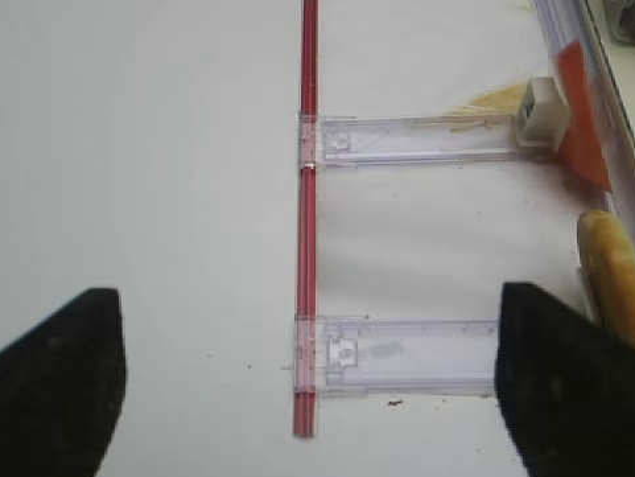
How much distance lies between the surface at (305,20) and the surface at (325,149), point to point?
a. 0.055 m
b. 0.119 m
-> b.
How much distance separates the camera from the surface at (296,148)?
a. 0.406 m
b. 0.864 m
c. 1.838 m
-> a.
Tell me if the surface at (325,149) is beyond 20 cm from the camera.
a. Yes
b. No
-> a.
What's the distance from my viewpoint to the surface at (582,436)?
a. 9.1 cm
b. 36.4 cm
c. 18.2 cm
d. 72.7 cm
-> a.
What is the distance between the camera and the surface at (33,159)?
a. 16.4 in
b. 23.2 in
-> a.
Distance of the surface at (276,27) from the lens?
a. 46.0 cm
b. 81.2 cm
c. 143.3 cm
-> a.
